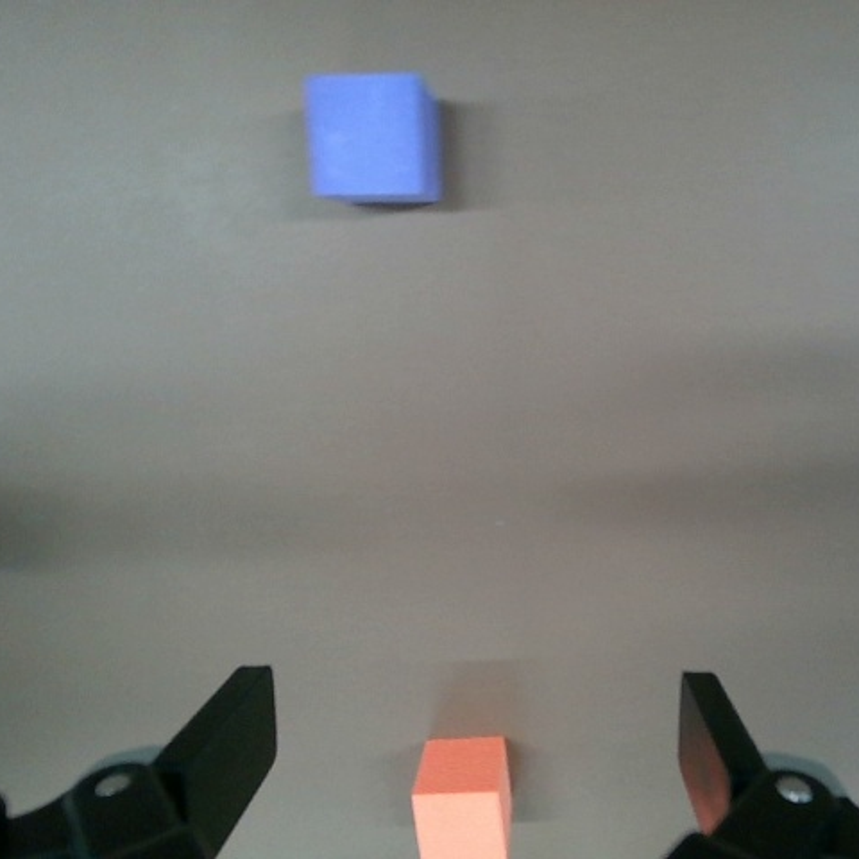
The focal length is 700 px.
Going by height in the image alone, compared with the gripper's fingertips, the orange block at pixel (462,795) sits lower.
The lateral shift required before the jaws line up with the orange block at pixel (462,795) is 3.2cm to the left.
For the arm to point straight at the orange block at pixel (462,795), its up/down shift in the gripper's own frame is 22.6cm down.
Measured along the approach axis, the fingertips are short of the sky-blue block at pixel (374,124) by 22.1cm.
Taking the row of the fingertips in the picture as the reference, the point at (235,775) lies below it.
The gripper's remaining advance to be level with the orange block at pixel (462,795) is 28.8cm.
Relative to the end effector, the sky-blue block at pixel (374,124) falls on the left.
